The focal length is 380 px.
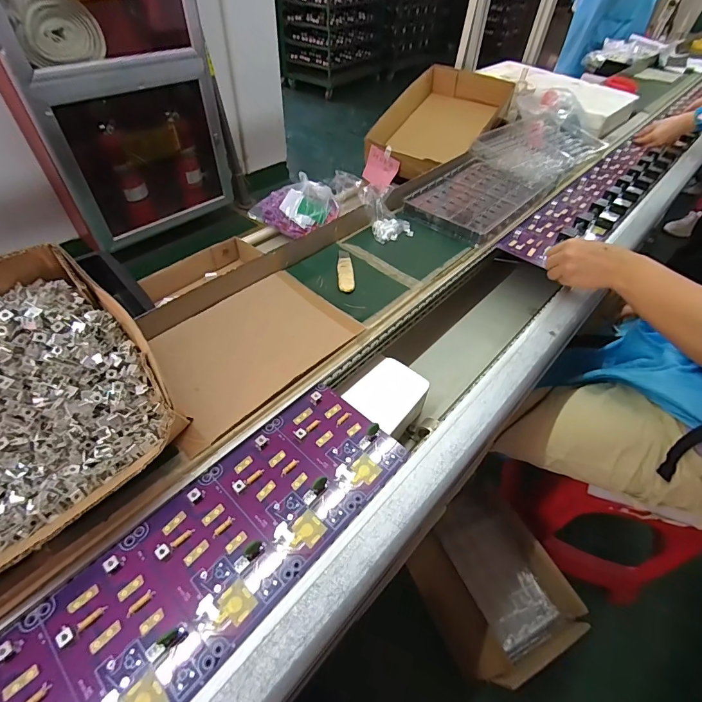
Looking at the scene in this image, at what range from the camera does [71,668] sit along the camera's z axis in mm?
300

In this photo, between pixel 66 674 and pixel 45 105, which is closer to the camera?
pixel 66 674

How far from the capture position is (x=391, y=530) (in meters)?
0.363

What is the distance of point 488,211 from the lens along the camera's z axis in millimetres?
737

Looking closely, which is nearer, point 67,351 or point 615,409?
point 67,351

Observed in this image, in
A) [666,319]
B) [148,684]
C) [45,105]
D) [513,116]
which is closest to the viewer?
[148,684]

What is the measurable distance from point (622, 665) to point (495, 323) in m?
0.872

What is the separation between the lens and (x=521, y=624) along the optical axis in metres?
0.795

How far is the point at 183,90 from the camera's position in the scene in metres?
1.740

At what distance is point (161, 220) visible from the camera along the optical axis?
1955 millimetres

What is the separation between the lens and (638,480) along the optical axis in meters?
0.644

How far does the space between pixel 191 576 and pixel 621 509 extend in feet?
2.741

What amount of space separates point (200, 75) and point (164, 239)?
79.6 cm

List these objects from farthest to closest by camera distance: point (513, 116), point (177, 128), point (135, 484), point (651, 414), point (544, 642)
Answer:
point (177, 128) > point (513, 116) > point (544, 642) > point (651, 414) > point (135, 484)

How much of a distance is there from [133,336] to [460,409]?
1.251ft

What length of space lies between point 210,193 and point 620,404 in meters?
2.091

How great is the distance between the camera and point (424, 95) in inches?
44.85

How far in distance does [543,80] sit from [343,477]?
1.525 m

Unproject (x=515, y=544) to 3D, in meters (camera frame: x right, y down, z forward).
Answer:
(0.381, 0.450, 0.889)

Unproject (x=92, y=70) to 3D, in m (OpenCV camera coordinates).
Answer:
(-0.967, -1.051, 1.434)

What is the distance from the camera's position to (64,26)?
133.7cm

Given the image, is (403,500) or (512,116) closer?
(403,500)

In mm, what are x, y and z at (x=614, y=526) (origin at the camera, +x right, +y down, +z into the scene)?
(751, 501, 1092)
